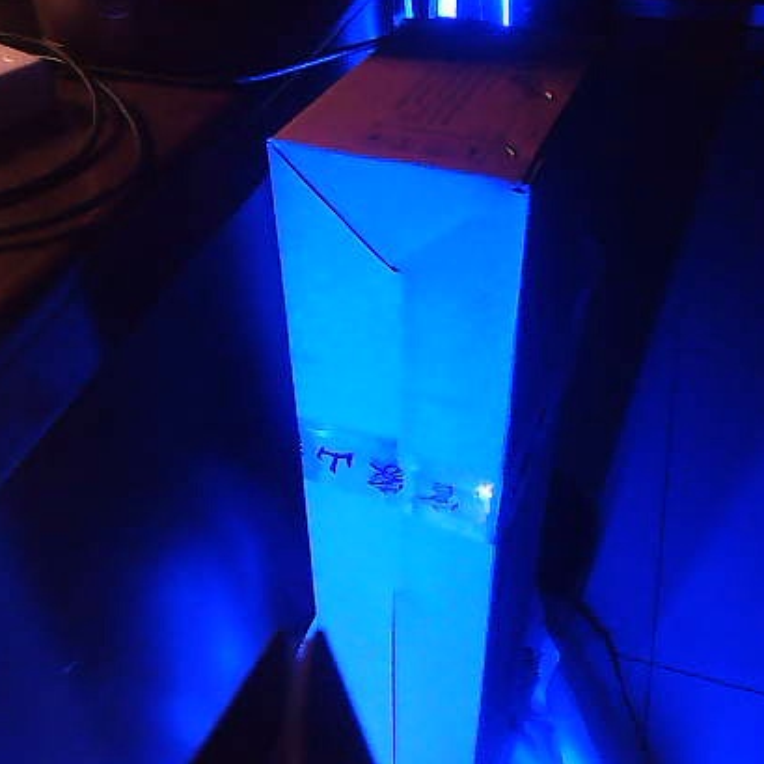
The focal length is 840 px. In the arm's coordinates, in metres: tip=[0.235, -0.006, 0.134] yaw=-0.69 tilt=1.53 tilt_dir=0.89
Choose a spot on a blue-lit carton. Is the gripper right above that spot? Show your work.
Blue-lit carton: pixel (416, 433)
Spot straight below the gripper: below the picture
Offset right in the picture ≈ 0.010 m
Offset up in the picture ≈ 0.255 m
Picture right, in the arm's axes = (cos(yaw), sin(yaw)) = (cos(-0.69), sin(-0.69)) = (0.771, -0.637)
Picture up, in the arm's axes = (-sin(yaw), cos(yaw)) = (0.637, 0.771)
Move = offset right * picture right + offset up * picture up = 0.010 * (0.771, -0.637) + 0.255 * (0.637, 0.771) = (0.170, 0.190) m
New position = tip + move = (0.235, -0.006) + (0.170, 0.190) = (0.405, 0.184) m
Distance to move = sqrt(0.170^2 + 0.190^2) = 0.255 m
Lined up (within 0.02 m)? 0.255 >= 0.02, so no
